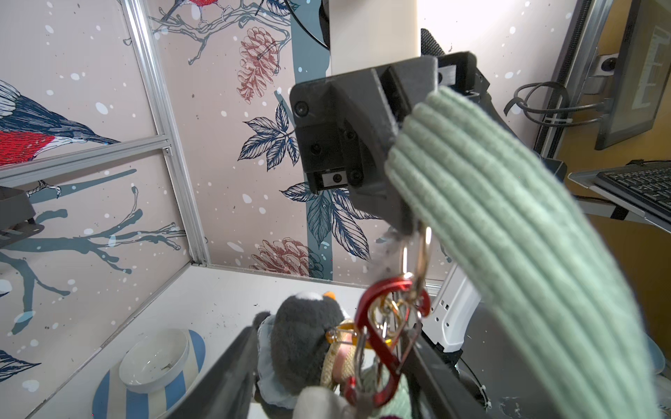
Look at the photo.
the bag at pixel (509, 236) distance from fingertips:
7.4 cm.
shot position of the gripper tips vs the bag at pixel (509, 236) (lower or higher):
Lower.
